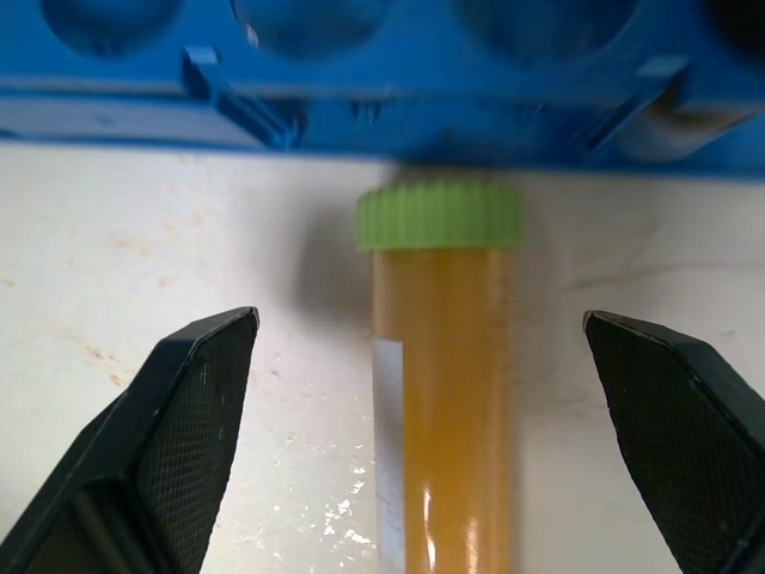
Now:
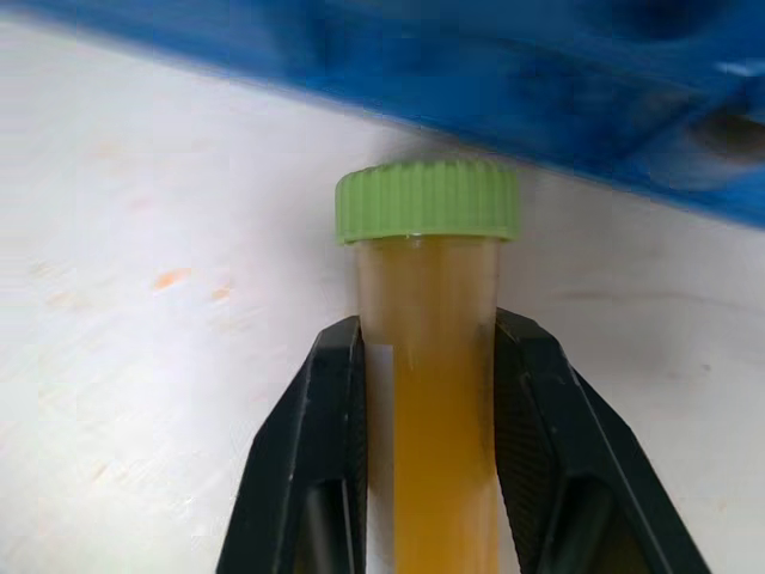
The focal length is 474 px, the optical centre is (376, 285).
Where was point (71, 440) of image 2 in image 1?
hidden
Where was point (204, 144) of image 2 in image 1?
[211, 215]
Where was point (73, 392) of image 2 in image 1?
hidden
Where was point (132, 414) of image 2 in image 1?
hidden
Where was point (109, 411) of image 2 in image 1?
hidden
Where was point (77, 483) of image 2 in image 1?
hidden
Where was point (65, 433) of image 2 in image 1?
hidden
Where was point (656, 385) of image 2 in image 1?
hidden
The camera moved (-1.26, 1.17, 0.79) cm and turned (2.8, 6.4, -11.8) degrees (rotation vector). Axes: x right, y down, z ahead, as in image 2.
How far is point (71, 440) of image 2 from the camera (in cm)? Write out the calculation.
Match in image 1: hidden, so can't triangulate
Estimated depth ≈ 11.6 cm
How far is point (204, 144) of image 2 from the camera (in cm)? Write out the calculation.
Match in image 1: (211, 215)
Lens distortion: small
Corrected for the turn = (211, 215) rotated by (-2.8, -6.4, 11.8) degrees = (167, 197)
Shift in y = 197 - 144 = 53 px
Pixels from centre = 197 - 285 = -88 px
Depth = (focal length · move down - pixels from centre · move ahead) / shift = (474 · 1.17 - (-88) · 0.79) / 53 = (554.58 - (-69.52)) / 53 = 624.1 / 53 = 11.8 cm
